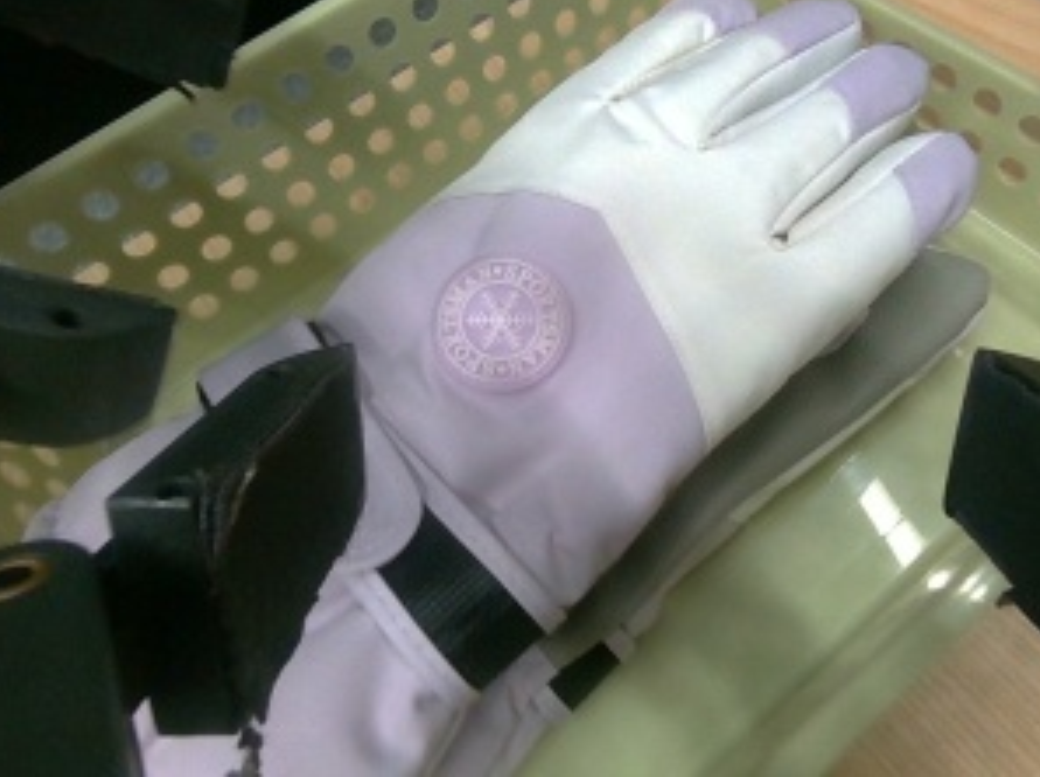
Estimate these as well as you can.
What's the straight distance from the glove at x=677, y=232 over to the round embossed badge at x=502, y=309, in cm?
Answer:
Approx. 4.2 centimeters.
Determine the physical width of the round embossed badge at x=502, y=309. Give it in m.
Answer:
Approx. 0.028 meters.
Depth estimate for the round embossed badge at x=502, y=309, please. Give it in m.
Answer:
Approx. 0.164 meters.
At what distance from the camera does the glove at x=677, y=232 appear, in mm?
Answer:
Approx. 168 millimeters.
